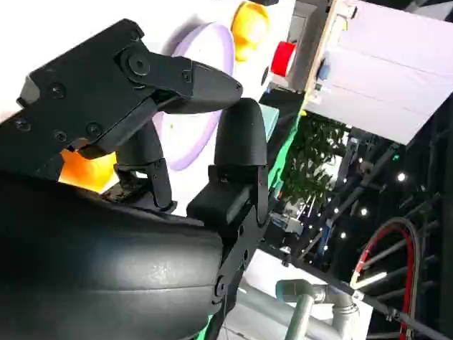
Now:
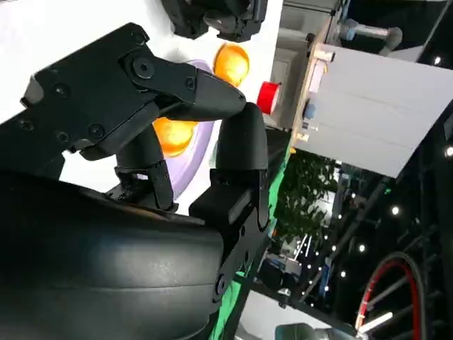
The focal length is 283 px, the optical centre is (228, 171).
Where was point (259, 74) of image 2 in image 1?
[276, 34]
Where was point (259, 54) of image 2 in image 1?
[278, 9]
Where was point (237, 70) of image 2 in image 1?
[255, 31]
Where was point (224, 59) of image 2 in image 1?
[242, 19]
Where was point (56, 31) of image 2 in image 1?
out of view
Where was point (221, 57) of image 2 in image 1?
[239, 17]
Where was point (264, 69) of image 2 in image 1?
[281, 28]
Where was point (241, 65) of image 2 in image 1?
[260, 24]
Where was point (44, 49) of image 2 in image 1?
[70, 18]
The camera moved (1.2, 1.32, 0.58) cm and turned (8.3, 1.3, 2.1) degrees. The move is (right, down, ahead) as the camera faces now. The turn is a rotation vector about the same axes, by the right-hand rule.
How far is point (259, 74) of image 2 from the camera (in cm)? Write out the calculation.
Match in image 1: (276, 34)
Lens distortion: small
Without the rotation = (276, 34) rotated by (-8.3, -1.3, -2.1) degrees = (263, 81)
Shift in y = 81 − 74 = 7 px, too small to triangulate
Depth by eye ≈ 78.0 cm
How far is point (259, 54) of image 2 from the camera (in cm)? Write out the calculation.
Match in image 1: (278, 9)
Lens distortion: small
Without the rotation = (278, 9) rotated by (-8.3, -1.3, -2.1) degrees = (263, 59)
Shift in y = 59 − 54 = 5 px, too small to triangulate
Depth by eye ≈ 69.9 cm
